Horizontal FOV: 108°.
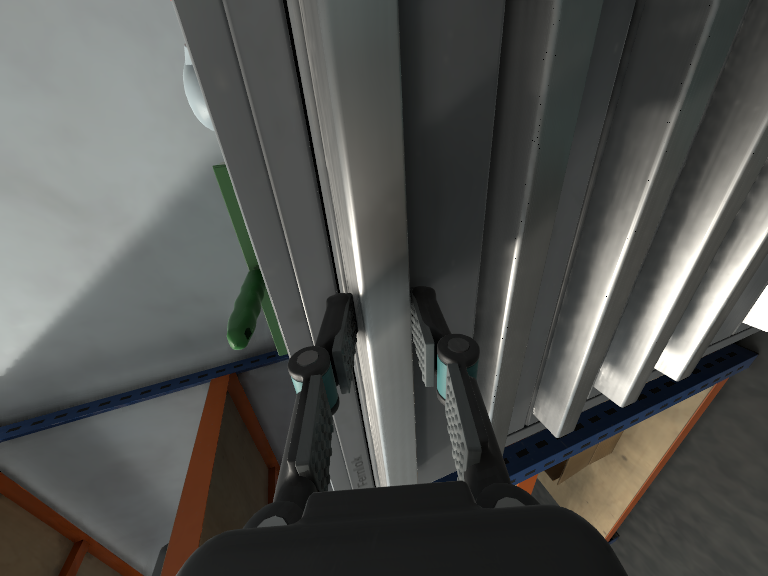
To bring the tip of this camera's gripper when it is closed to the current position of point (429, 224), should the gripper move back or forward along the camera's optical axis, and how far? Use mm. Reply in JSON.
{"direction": "forward", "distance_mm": 20}

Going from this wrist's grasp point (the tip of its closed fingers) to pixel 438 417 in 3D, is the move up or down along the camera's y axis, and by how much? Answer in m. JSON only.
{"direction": "down", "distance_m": 0.094}

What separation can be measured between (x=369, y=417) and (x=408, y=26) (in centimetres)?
22.3

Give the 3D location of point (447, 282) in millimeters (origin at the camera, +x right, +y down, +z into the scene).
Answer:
(41, -4, 178)

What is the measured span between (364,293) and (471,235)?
3.34 inches

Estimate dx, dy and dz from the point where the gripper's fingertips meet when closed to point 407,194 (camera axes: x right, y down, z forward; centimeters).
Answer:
(1.3, -6.7, 0.8)

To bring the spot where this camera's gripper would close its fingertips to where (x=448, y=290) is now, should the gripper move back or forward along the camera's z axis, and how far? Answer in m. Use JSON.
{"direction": "forward", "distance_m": 0.047}

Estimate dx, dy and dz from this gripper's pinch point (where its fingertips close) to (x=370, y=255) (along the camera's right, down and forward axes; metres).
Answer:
(-0.005, -0.032, -0.021)

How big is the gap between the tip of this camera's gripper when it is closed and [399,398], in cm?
5.2

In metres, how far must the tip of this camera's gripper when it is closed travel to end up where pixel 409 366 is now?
0.03

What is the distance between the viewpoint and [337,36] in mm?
80

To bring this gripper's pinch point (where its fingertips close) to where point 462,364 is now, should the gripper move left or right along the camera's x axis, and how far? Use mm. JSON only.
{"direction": "right", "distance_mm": 27}

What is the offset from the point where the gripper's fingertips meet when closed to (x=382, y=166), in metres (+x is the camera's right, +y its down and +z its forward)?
(0.000, -0.062, -0.035)

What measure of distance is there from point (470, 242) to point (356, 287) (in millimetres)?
84

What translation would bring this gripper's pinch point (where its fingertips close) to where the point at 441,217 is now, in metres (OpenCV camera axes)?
(0.033, -0.058, 0.021)

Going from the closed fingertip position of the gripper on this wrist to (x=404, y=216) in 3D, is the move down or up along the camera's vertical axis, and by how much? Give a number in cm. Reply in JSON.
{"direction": "up", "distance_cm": 4.7}

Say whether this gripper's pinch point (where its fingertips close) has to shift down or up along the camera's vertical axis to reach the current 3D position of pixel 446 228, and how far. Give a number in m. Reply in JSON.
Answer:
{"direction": "up", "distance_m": 0.053}

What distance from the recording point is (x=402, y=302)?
130 millimetres

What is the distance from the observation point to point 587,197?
0.20 m

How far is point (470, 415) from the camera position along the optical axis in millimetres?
77
